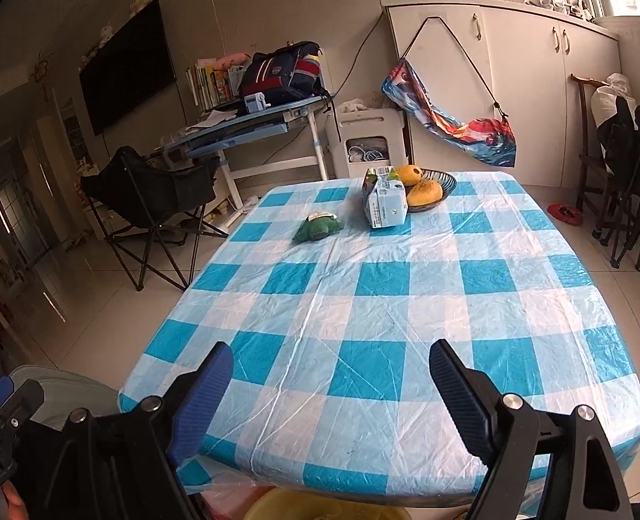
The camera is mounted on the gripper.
What is the true 3D distance from pixel x=420, y=60 to pixel x=498, y=117 (cm)? Digits only. 40.9
Tell me if pixel x=420, y=60 is beyond 60 cm from the camera. Yes
Looking at this photo, what's the depth of pixel x=237, y=334 (cm)? Digits only. 26.8
Report the depth value at pixel x=186, y=203. In cm, please. Digits only. 106.1
Pixel x=498, y=117 or pixel x=193, y=107, which one's closer? pixel x=498, y=117
Along the viewing direction, how far away is pixel x=479, y=72 (cm)? Digits only. 85.3
